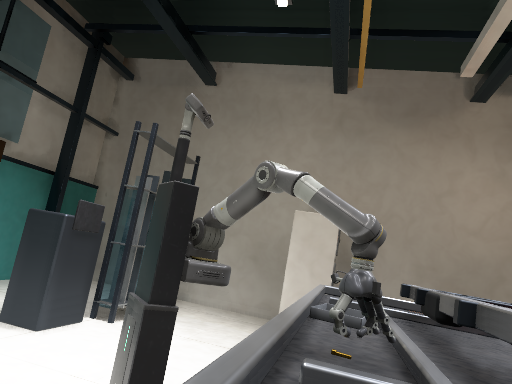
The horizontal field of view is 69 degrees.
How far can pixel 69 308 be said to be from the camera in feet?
13.492

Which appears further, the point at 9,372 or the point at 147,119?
the point at 147,119

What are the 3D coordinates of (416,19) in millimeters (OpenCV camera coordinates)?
(2399, -2579, 5580)

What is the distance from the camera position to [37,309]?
12.291ft

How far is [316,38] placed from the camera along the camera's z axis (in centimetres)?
649.4

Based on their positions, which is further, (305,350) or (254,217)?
(254,217)

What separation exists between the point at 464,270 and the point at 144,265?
20.602 feet

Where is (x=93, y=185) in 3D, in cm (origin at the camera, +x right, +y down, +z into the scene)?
(-343.3, -13.7, 788.6)

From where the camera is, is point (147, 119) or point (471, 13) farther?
point (147, 119)

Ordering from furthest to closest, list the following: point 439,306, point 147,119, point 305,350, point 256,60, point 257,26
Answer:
1. point 147,119
2. point 256,60
3. point 257,26
4. point 439,306
5. point 305,350

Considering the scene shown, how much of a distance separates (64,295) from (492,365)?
4000 mm

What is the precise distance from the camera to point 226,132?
768.3cm

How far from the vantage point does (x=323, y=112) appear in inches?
287.44

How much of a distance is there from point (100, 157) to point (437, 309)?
7971mm

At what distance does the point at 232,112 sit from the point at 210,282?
6680 millimetres

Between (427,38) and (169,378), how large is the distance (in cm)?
562.7

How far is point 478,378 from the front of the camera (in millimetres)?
1036

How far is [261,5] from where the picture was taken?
5.884 metres

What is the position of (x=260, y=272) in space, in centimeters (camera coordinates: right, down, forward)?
(8.4, 150.3, 697.0)

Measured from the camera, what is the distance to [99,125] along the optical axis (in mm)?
7562

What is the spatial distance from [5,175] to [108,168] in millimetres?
2384

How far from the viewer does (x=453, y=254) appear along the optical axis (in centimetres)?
630.3

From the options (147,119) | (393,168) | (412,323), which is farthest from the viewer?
(147,119)
